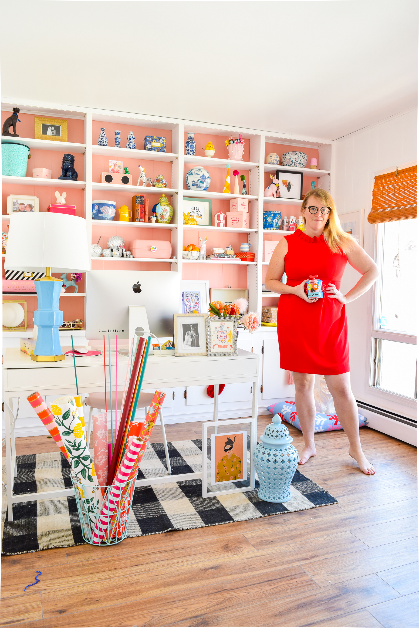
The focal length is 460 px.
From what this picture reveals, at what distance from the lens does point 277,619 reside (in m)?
1.52

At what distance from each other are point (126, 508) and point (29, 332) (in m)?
1.88

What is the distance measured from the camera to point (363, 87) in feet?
10.0

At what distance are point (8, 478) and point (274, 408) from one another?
238cm

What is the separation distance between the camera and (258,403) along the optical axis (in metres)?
4.03

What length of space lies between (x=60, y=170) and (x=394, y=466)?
3.31m

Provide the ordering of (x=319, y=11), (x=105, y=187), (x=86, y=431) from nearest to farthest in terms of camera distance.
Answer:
(x=319, y=11) < (x=86, y=431) < (x=105, y=187)

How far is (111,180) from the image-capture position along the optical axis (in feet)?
12.1

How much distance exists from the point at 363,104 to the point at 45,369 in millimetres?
2883

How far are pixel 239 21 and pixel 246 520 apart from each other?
247 centimetres

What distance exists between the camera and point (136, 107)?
11.6 feet

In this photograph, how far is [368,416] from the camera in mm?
3650

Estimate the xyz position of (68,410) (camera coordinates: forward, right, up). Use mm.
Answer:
(1830, -565, -385)

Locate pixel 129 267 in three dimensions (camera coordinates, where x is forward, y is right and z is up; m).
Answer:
(3.96, -0.69, 0.40)

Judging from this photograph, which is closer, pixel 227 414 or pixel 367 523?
pixel 367 523

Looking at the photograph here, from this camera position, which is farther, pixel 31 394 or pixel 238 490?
pixel 238 490

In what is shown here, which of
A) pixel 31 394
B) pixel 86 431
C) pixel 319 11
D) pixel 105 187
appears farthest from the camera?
pixel 105 187

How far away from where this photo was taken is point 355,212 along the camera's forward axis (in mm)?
3893

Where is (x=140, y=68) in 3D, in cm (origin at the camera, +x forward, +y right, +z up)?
(287, -44, 154)

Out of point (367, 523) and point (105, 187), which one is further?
point (105, 187)

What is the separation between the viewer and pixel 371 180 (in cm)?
374

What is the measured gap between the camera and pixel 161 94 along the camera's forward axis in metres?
3.28

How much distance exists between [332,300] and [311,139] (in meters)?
2.08
